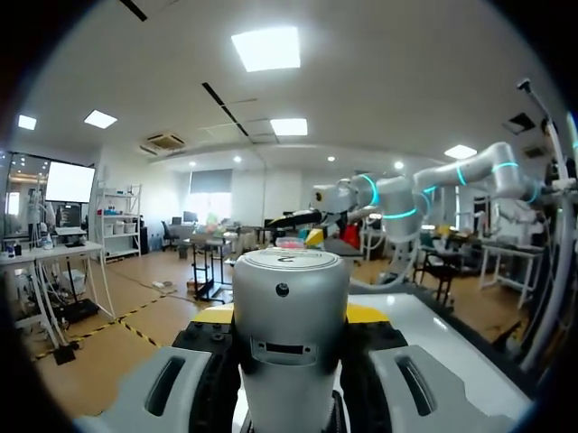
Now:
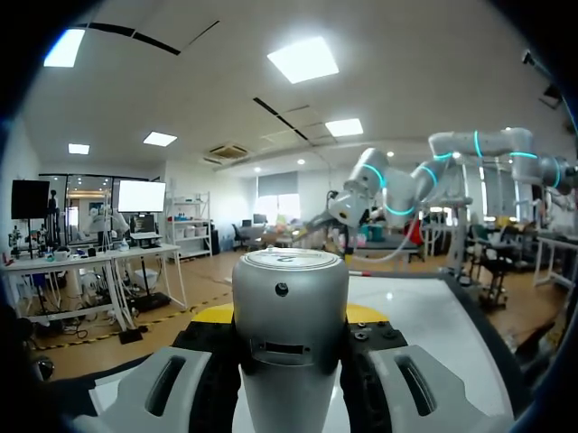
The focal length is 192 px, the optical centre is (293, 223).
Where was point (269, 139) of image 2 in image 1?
[209, 131]
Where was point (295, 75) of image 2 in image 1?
[253, 63]
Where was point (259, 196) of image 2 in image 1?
[191, 192]
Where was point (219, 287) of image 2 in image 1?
[149, 292]
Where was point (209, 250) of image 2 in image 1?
[137, 249]
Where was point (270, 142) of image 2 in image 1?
[209, 134]
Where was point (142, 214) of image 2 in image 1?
[68, 204]
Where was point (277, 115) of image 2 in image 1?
[223, 105]
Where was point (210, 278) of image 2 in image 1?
[139, 282]
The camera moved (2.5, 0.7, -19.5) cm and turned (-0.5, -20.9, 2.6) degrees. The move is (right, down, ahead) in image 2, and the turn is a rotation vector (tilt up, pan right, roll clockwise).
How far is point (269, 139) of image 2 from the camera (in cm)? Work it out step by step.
Match in image 1: (209, 131)
Lens distortion: too large to triangulate
Depth by eye ≈ 363.0 cm
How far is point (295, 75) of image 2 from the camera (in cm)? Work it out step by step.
Match in image 1: (253, 63)
Lens distortion: too large to triangulate
Depth by eye ≈ 164.5 cm
